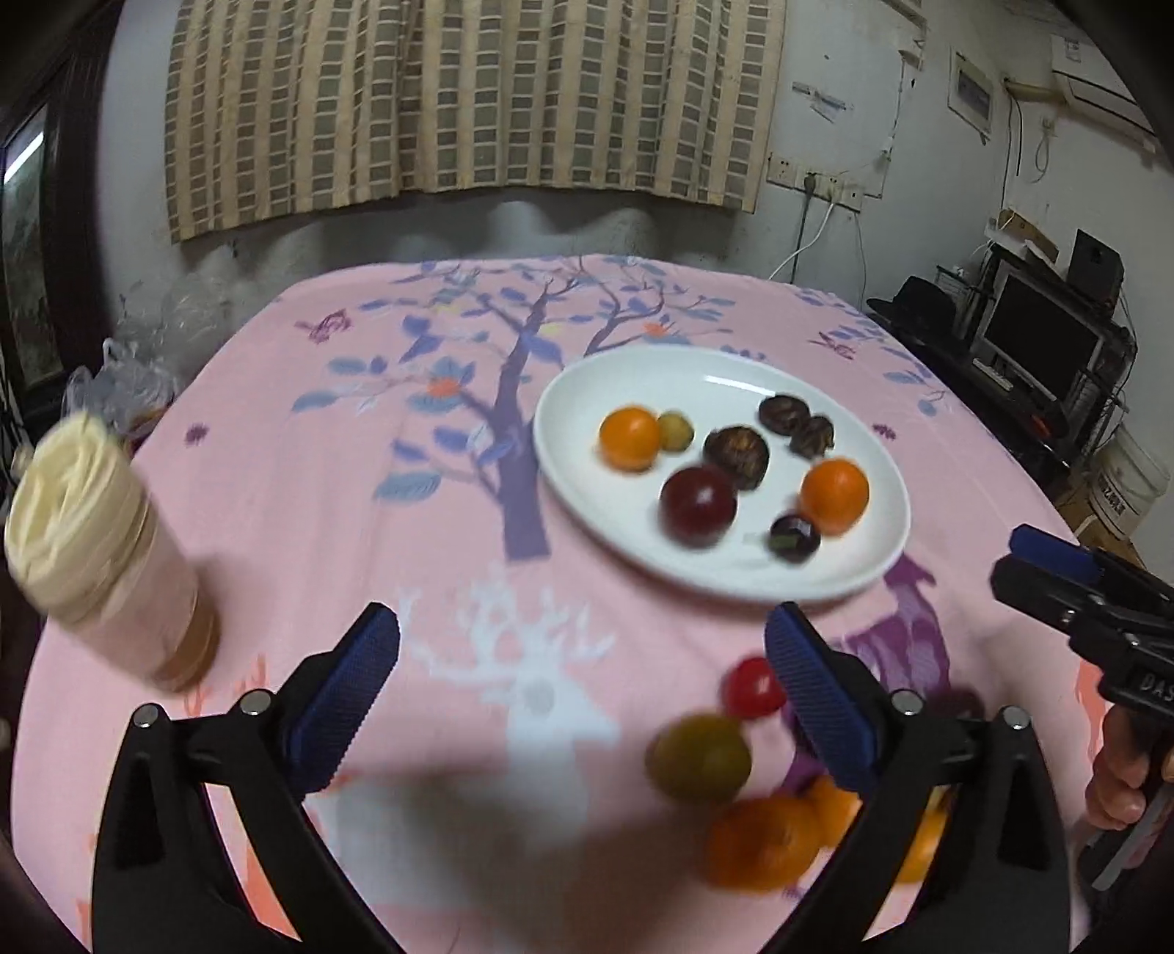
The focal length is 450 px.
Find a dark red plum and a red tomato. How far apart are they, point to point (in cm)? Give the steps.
Dark red plum: at (698, 505), depth ~ 22.1 cm
Red tomato: at (753, 687), depth ~ 16.5 cm
Offset in the image plane ~ 7.5 cm
Depth offset = 22.1 - 16.5 = 5.6 cm
Distance = sqrt(offset in the image plane**2 + depth offset**2) = sqrt(7.5**2 + 5.6**2) = 9.4 cm
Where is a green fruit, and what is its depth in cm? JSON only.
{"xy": [699, 756], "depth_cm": 13.4}
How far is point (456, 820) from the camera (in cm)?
13.2
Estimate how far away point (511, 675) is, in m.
0.183
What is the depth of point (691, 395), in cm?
35.0
